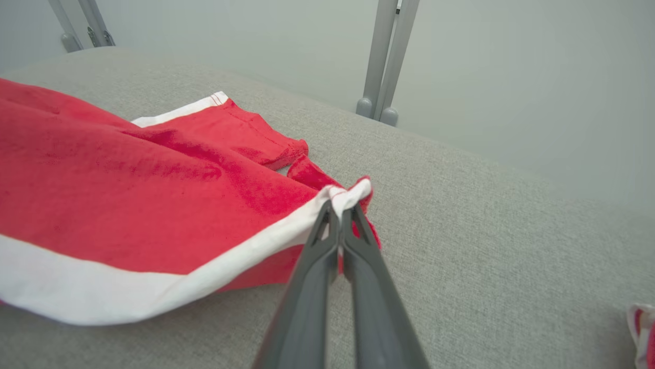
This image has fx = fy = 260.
> Work out how far the surface at (70, 338) is from the camera's viewpoint. Write numbers in words.
fourteen centimetres
> what depth is the surface at (127, 198) at
Write numbers in words.
seventeen centimetres
> Determine whether the surface at (206, 226) is positioned at a distance of less than 41 centimetres from the camera. Yes or no?
yes
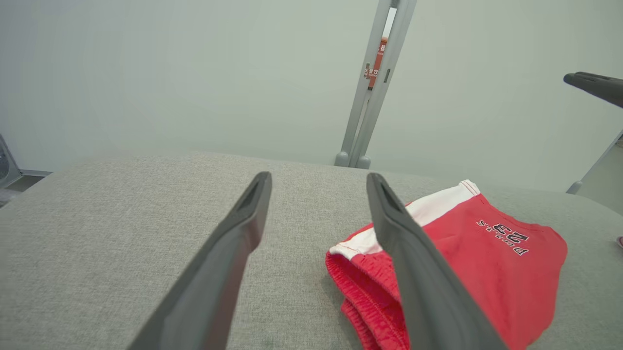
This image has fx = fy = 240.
> Work out how far the surface at (341, 110) is from the camera's viewpoint. Write numbers in words.
sixty-eight centimetres
> what depth is the surface at (411, 178) at
Write numbers in words.
forty-three centimetres
> Determine whether the surface at (234, 220) is positioned at a distance of less than 4 centimetres from the camera. Yes or no?
no
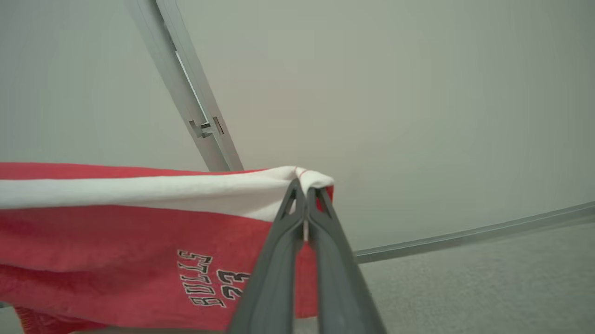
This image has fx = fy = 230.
> Work out how far the surface at (431, 126) is from the camera's viewpoint. Write numbers in words.
forty-four centimetres
> what depth is the surface at (201, 47) at
Write numbers in words.
thirty-nine centimetres
> Determine whether the surface at (470, 174) is positioned at a distance of less than 30 centimetres from the camera. Yes or no?
no
